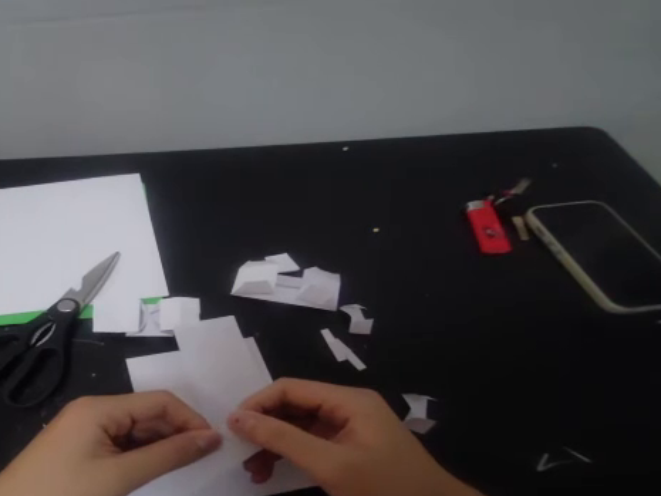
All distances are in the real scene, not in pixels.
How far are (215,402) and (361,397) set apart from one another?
111mm

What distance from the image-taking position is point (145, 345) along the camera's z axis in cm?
32.2

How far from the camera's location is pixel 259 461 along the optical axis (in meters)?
0.24

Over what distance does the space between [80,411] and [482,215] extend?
1.415ft

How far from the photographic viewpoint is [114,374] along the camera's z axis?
301 mm

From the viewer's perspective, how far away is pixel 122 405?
0.21 m

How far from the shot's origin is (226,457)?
232mm

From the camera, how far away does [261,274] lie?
0.39 metres

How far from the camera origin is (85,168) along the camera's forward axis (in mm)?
1232

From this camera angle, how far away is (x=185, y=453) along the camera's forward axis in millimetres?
210

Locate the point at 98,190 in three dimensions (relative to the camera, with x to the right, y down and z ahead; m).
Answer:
(-0.234, -0.087, 0.449)

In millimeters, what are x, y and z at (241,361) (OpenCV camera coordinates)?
(-62, 111, 328)

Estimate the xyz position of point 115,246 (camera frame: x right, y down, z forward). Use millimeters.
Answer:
(-189, -9, 387)

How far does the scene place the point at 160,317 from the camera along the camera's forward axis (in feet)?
1.10
